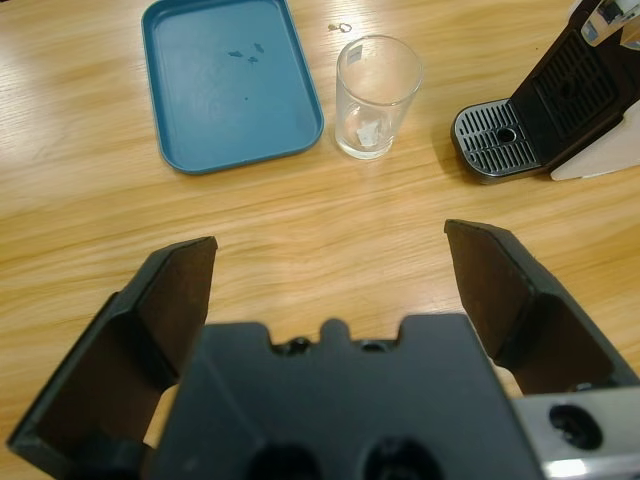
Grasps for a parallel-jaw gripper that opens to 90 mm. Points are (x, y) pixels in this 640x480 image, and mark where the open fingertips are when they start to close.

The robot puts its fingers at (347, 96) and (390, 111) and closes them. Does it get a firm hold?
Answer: No

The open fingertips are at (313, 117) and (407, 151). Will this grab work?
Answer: No

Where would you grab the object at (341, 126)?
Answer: [[325, 84], [421, 107]]

